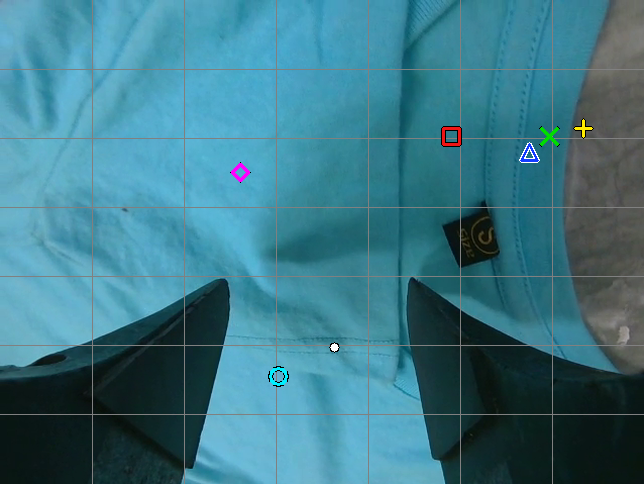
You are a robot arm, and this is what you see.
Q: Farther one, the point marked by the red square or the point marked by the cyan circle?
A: The point marked by the cyan circle
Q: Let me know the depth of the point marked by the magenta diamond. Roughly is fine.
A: About 155 millimeters
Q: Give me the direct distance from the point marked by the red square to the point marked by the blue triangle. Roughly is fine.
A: About 24 millimeters
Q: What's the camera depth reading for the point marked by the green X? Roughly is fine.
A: About 116 millimeters
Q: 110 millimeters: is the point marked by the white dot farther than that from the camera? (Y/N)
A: Y
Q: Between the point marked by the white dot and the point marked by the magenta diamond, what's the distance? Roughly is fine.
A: About 89 millimeters
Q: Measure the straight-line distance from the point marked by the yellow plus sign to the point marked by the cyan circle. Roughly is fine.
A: About 171 millimeters
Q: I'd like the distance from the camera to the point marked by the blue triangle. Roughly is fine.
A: About 120 millimeters
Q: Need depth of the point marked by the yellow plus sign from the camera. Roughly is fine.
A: About 112 millimeters
